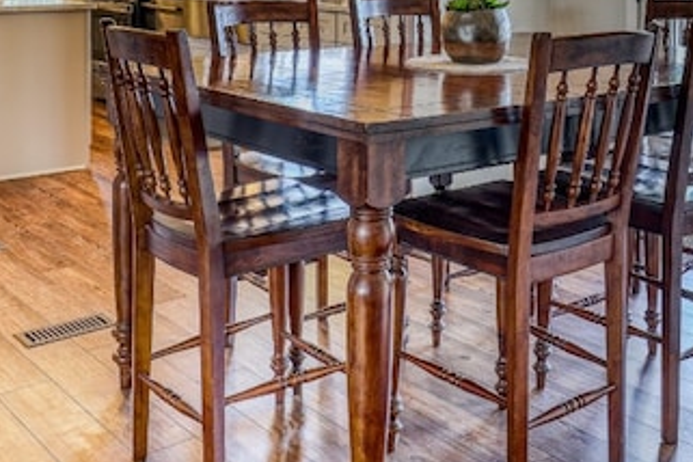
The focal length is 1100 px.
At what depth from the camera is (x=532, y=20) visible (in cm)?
515

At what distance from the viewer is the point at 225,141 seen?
8.72 ft

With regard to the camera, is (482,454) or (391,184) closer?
(391,184)

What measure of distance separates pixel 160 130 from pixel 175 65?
0.80ft

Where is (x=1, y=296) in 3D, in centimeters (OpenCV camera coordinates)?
(-118, 22, 389)

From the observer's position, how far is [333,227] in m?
2.41

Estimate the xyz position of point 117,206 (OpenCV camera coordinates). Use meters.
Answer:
(-0.61, -0.07, 2.98)

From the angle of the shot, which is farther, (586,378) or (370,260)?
(586,378)

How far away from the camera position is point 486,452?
265cm

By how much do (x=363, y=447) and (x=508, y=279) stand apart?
0.44m

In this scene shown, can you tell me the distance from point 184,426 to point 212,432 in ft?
1.75

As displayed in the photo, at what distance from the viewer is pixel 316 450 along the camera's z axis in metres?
2.69

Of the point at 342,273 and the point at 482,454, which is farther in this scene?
the point at 342,273

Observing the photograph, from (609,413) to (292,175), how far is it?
114 centimetres

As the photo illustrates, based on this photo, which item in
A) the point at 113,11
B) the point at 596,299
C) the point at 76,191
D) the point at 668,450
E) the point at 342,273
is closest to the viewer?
the point at 668,450

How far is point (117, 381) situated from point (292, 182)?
80 centimetres

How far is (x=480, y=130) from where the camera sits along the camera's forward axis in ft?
7.42

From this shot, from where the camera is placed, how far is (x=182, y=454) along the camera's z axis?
2.68 m

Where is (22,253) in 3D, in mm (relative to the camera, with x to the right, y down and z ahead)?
(-1262, 83, 4429)

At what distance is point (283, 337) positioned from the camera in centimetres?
296

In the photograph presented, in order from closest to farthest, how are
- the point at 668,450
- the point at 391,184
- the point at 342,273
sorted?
the point at 391,184 < the point at 668,450 < the point at 342,273

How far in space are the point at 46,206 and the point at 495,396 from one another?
3.37 metres

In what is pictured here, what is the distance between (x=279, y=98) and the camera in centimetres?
233
